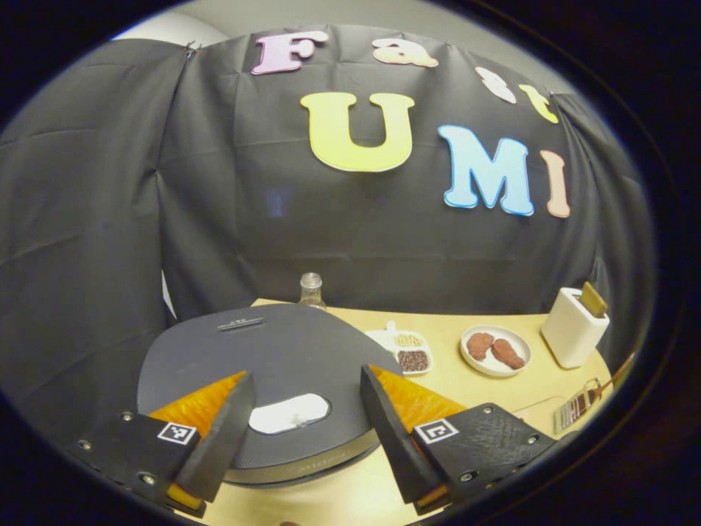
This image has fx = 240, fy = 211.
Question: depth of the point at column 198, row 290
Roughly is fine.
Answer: Approximately 68 centimetres.

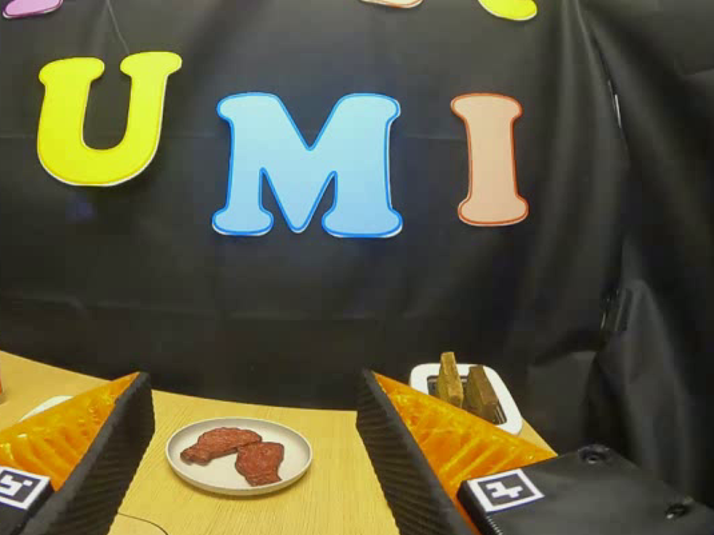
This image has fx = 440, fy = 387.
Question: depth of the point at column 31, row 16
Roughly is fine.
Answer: Approximately 58 centimetres.

